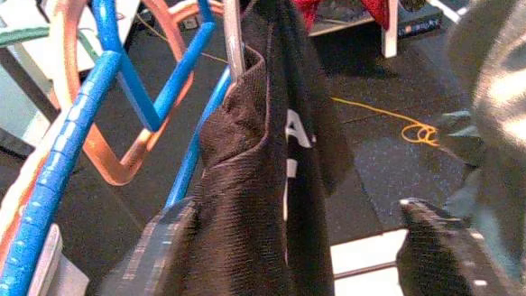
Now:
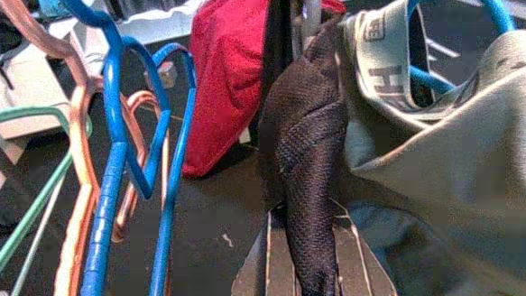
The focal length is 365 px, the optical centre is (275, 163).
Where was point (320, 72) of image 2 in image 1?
moved
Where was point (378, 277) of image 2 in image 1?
on the gripper
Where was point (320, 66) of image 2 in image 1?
moved
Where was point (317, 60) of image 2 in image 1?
moved
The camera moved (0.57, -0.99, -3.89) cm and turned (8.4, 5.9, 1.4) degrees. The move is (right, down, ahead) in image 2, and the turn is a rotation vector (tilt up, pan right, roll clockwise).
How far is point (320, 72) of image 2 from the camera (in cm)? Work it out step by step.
Same point in image 1: it moved, so can't triangulate
Estimated depth: about 9.9 cm
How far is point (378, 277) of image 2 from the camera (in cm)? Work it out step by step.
Same point in image 1: it moves with the camera, so can't triangulate
Estimated depth: about 7.3 cm
